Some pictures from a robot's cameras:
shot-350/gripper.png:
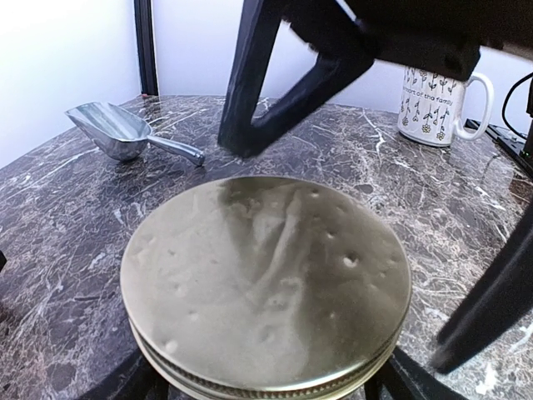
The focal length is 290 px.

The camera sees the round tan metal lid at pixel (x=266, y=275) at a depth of 7 cm.
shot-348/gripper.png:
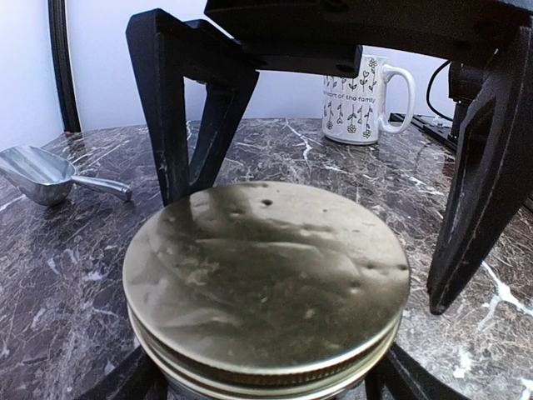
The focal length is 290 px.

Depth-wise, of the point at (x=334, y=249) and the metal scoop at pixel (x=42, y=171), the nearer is the point at (x=334, y=249).
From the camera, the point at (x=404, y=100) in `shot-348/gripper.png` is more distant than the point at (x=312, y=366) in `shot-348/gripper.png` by 50 cm.
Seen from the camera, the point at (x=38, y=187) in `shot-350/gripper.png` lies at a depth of 24 cm.
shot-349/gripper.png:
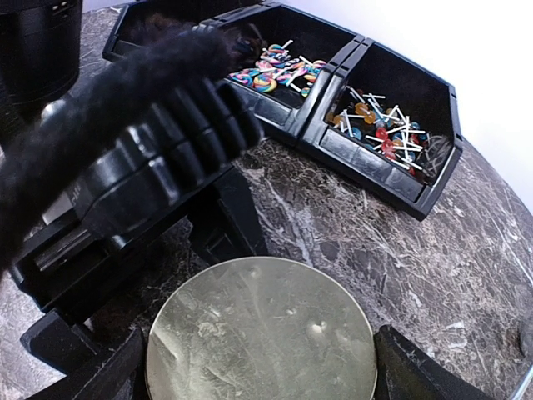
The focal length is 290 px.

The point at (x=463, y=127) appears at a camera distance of 37 cm.
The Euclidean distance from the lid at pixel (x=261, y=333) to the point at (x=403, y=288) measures 15 cm.
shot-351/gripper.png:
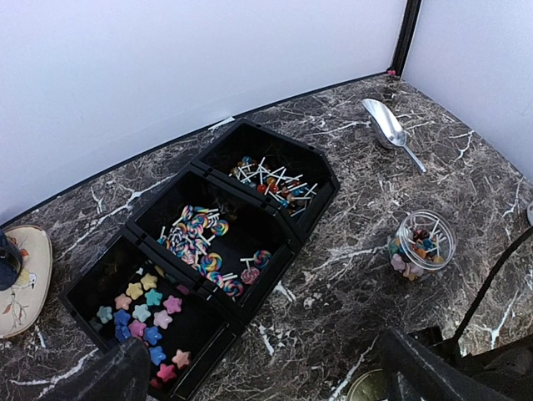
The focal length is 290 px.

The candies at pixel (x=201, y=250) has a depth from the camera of 37 cm.
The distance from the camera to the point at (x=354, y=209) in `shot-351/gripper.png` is 42 cm.
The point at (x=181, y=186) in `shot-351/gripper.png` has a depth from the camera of 37 cm.
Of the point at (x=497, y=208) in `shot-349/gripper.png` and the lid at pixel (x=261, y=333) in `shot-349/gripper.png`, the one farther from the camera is the point at (x=497, y=208) in `shot-349/gripper.png`.
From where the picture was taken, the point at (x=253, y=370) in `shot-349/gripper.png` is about 8 cm away.
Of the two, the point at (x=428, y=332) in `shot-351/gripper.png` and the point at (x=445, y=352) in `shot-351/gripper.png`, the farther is the point at (x=428, y=332) in `shot-351/gripper.png`.
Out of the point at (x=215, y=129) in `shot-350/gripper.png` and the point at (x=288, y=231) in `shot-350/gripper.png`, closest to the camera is the point at (x=288, y=231) in `shot-350/gripper.png`.
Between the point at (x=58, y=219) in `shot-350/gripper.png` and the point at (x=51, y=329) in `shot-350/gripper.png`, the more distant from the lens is the point at (x=58, y=219) in `shot-350/gripper.png`.
